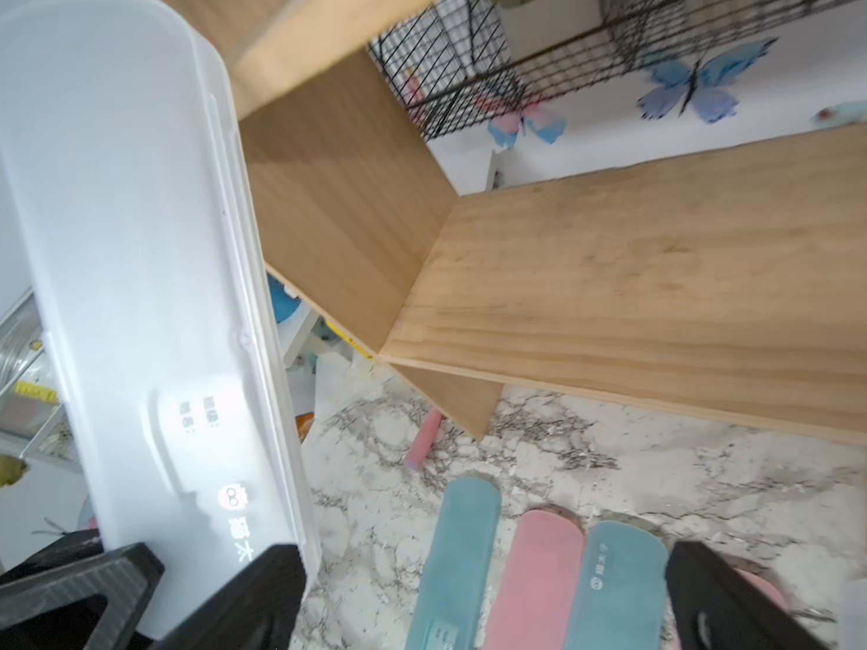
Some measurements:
If the camera pans left, does the marble leave the frame later or earlier than whatever is at the centre right now?
earlier
For someone looking through this camera's viewfinder, is the marble on their left or right?
right
If this photo were flipped top-to-bottom, on which side of centre would the white case at column 105, row 83 be: left or right?
left
